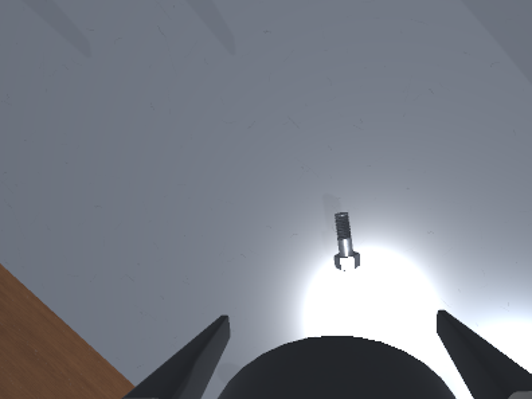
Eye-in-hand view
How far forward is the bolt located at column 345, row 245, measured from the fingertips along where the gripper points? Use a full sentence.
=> In the gripper's forward direction, the gap from the tips to the bolt located at column 345, row 245 measures 10.7 cm.
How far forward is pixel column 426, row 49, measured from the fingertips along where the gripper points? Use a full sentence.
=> In the gripper's forward direction, the gap from the tips to pixel column 426, row 49 measures 11.6 cm.
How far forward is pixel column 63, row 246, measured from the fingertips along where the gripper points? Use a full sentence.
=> In the gripper's forward direction, the gap from the tips to pixel column 63, row 246 measures 12.6 cm.
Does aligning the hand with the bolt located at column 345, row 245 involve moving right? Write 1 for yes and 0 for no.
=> 1
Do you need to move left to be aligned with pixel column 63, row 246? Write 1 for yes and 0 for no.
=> 1
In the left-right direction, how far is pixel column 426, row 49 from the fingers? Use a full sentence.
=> The arm's lateral step to align the jaws with pixel column 426, row 49 is 5.8 cm to the right.
